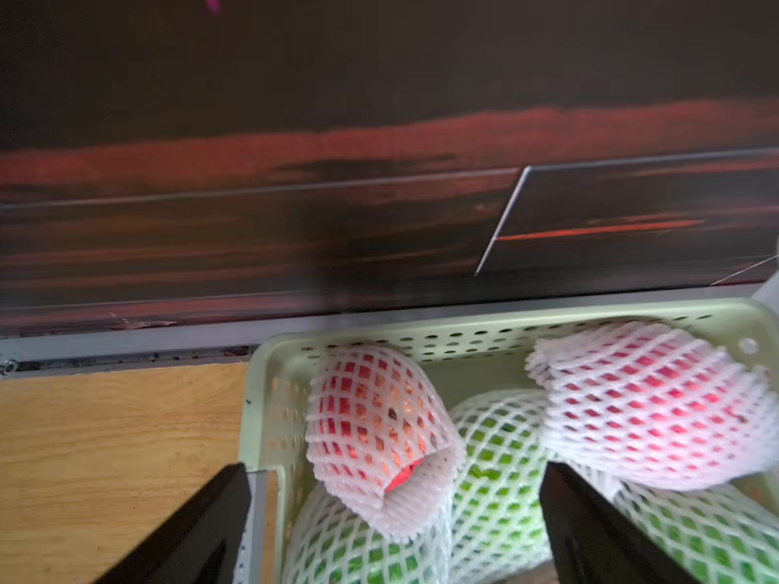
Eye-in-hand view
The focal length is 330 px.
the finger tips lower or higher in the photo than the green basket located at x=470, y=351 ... lower
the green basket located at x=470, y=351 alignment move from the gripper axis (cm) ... right: 5.5, down: 4.4
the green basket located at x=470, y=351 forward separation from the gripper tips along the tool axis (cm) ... 12.1
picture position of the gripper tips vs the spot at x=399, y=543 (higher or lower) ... higher
